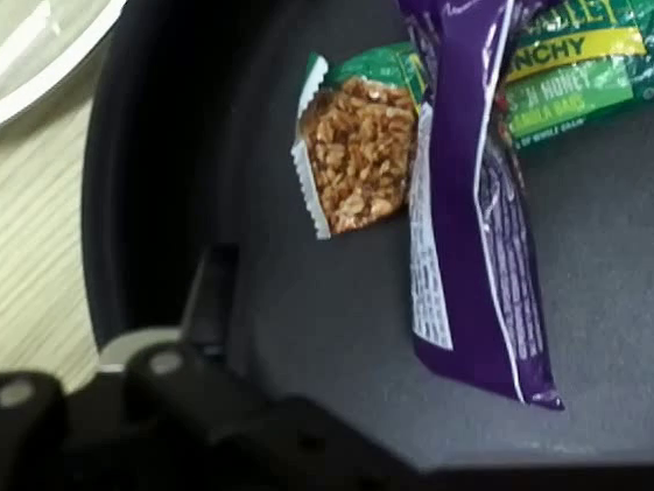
the surface at (631, 242) z distance from camera = 26.7 cm
the green packet at (626, 46) camera depth = 23.7 cm
the purple-wrapped bar at (464, 128) camera range = 22.1 cm
the surface at (583, 311) range from camera = 27.0 cm
excess range of the surface at (122, 53) relative to the surface at (620, 478) = 12.0 cm
depth reading for the surface at (286, 61) = 25.8 cm
range the surface at (30, 229) to the surface at (620, 478) = 22.8 cm
the surface at (350, 257) depth from viewpoint = 27.0 cm
